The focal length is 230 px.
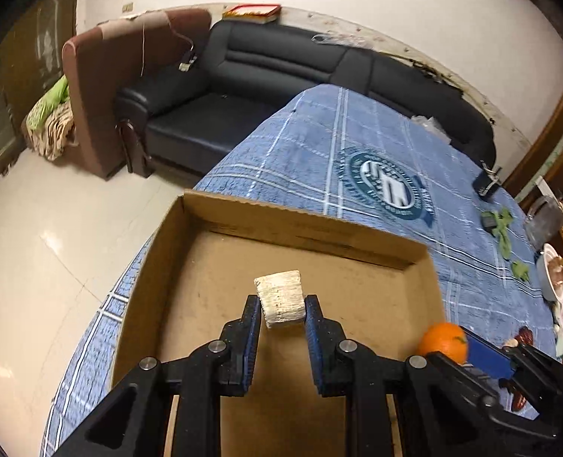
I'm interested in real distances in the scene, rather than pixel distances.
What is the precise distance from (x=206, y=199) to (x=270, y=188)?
0.084m

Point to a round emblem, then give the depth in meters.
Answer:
(387, 186), 0.272 meters

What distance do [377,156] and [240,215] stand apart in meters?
0.255

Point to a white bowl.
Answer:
(550, 278)

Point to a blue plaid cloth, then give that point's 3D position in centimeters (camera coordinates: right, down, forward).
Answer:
(359, 139), at (12.1, -14.1, 33.0)

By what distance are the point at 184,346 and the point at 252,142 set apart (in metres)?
0.224

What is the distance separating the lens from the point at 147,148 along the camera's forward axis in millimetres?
975

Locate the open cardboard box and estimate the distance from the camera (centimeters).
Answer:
(306,229), 16.2 centimeters

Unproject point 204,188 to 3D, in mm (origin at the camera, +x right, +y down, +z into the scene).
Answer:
(-71, -38, 203)

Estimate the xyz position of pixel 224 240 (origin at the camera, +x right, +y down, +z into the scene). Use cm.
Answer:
(-4.2, 0.8, 16.7)

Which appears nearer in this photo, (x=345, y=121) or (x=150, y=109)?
(x=345, y=121)

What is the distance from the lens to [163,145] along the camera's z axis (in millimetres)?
919

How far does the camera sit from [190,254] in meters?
0.154

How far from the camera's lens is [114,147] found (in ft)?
3.373

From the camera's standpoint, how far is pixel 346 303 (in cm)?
16.1

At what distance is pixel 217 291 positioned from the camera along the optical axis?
14.3 cm

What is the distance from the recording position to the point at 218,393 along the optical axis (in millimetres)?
61

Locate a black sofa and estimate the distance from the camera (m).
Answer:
[246,83], 1.056 m

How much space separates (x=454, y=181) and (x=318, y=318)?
429 millimetres

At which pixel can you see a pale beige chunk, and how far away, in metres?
(281, 299), 0.107 metres

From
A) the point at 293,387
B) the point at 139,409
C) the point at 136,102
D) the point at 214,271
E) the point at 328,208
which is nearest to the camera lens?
the point at 139,409

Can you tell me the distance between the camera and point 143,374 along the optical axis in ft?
0.184

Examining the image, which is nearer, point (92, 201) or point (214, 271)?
point (214, 271)
